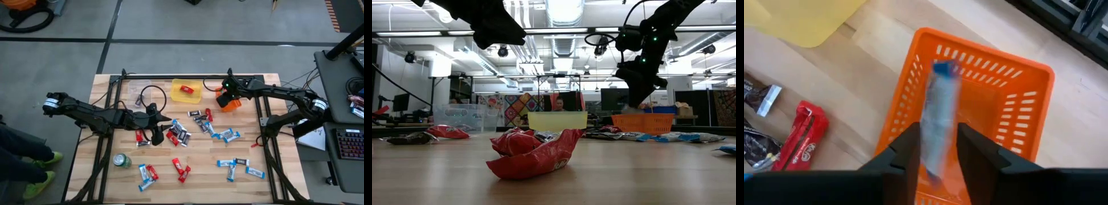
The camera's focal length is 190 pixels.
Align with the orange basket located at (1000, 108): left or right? right
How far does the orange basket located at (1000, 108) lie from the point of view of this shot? 18.8 centimeters
